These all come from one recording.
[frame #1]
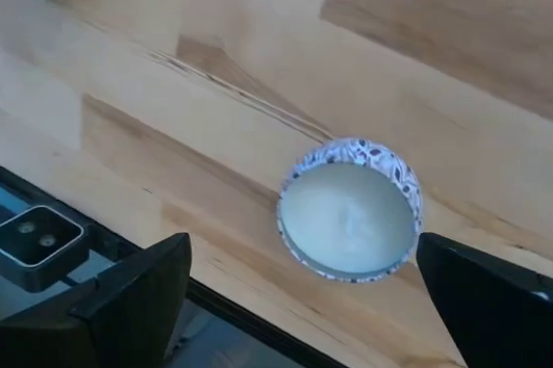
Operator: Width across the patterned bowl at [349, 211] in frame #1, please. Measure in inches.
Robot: 2.3 inches.
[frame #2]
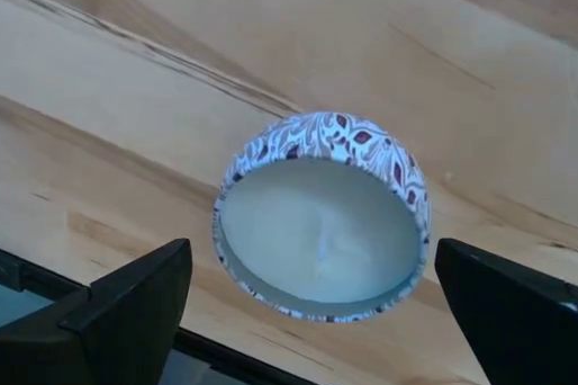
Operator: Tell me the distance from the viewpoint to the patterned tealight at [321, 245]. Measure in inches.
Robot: 4.3 inches.
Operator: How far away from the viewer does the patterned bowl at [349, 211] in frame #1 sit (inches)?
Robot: 5.8 inches.
